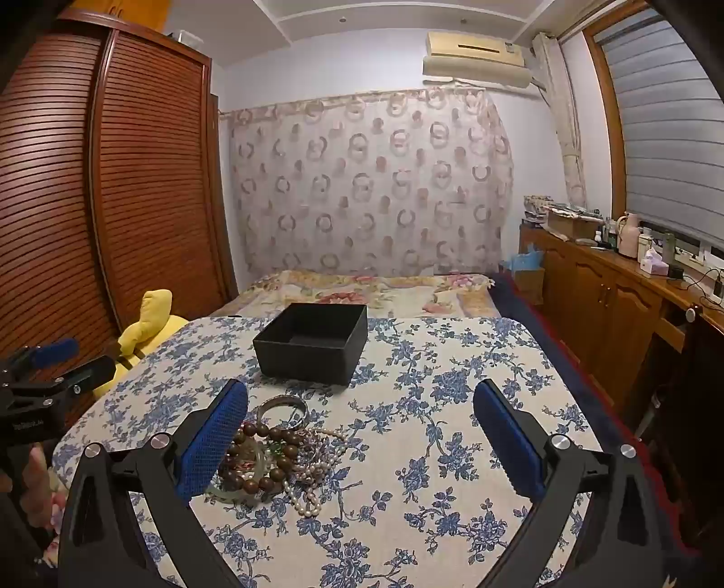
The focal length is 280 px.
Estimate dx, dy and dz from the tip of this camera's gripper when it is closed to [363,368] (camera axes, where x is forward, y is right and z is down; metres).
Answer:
(0.246, 0.003, 0.050)

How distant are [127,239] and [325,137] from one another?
1.704m

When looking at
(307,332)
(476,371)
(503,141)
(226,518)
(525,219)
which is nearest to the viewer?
(226,518)

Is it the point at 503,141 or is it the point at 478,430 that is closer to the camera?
the point at 478,430

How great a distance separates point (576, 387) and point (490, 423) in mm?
791

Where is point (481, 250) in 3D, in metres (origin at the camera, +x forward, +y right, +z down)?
(2.104, 0.990, -0.445)

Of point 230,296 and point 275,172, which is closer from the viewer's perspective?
point 230,296

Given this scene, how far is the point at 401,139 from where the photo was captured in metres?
1.865

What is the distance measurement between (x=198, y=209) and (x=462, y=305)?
1347mm

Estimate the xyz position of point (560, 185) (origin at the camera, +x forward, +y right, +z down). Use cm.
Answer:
(177.0, 171.6, -102.5)

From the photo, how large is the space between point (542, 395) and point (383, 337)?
0.852 feet

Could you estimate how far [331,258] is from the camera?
7.521ft

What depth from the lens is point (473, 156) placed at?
1.826m

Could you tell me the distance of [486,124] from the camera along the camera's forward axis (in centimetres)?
170.4

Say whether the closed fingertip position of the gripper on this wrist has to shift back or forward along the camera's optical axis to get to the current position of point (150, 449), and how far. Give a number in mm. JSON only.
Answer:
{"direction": "back", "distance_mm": 75}

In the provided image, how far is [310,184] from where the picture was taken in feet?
6.803

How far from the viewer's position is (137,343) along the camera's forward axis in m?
0.577

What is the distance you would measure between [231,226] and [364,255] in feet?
3.918

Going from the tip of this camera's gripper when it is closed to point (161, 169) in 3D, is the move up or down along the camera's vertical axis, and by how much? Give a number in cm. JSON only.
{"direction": "up", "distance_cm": 61.1}

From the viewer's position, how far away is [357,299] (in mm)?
1339

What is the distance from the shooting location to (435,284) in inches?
56.27

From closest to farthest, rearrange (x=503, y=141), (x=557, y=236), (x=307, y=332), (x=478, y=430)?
(x=478, y=430)
(x=307, y=332)
(x=557, y=236)
(x=503, y=141)

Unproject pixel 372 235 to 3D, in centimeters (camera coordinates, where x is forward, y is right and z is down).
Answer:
(219.2, 9.7, -55.6)

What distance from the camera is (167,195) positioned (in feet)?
3.039

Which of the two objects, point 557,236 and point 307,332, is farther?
point 557,236

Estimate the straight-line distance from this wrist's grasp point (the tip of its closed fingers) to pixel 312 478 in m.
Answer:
0.147

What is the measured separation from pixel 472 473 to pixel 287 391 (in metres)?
0.238
